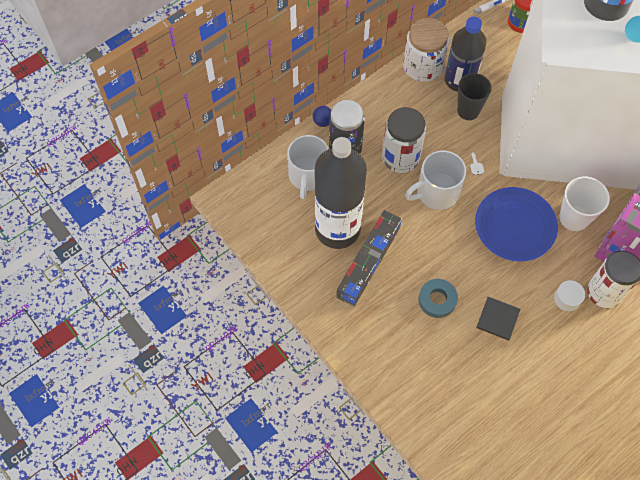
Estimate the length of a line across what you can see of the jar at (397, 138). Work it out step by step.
Physical size ~ 7.3 cm
Opposite edges: (384, 137), (423, 142)
Size in the image = sqrt((423 - 384)**2 + (142 - 137)**2) = 39 px
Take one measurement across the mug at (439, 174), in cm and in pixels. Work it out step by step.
Physical size ~ 11.3 cm
Opposite edges: (428, 206), (448, 151)
Size in the image = sqrt((448 - 428)**2 + (206 - 151)**2) = 59 px
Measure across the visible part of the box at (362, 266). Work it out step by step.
Physical size ~ 19.0 cm
Opposite edges: (343, 301), (393, 215)
Size in the image = sqrt((393 - 343)**2 + (301 - 215)**2) = 99 px
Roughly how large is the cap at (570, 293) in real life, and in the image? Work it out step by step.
Physical size ~ 5.5 cm
Opposite edges: (558, 306), (579, 285)
Size in the image = sqrt((579 - 558)**2 + (306 - 285)**2) = 30 px
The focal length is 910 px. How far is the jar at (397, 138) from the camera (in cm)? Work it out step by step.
Distance = focal length * physical size / size in the image = 910 * 7.3 / 39 = 170.3 cm
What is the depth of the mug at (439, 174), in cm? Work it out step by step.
Distance = focal length * physical size / size in the image = 910 * 11.3 / 59 = 174.3 cm
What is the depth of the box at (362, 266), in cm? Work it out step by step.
Distance = focal length * physical size / size in the image = 910 * 19.0 / 99 = 174.6 cm
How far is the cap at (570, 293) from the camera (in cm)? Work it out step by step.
Distance = focal length * physical size / size in the image = 910 * 5.5 / 30 = 166.8 cm
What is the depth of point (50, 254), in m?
2.446
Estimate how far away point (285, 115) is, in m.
2.399
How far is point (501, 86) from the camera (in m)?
1.878
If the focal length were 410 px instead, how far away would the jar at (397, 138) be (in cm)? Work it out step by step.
Distance = focal length * physical size / size in the image = 410 * 7.3 / 39 = 76.7 cm
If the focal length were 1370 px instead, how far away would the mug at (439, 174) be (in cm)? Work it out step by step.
Distance = focal length * physical size / size in the image = 1370 * 11.3 / 59 = 262.4 cm
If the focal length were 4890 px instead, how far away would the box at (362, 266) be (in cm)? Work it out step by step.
Distance = focal length * physical size / size in the image = 4890 * 19.0 / 99 = 938.5 cm
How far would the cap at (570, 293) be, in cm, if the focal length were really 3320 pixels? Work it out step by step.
Distance = focal length * physical size / size in the image = 3320 * 5.5 / 30 = 608.7 cm
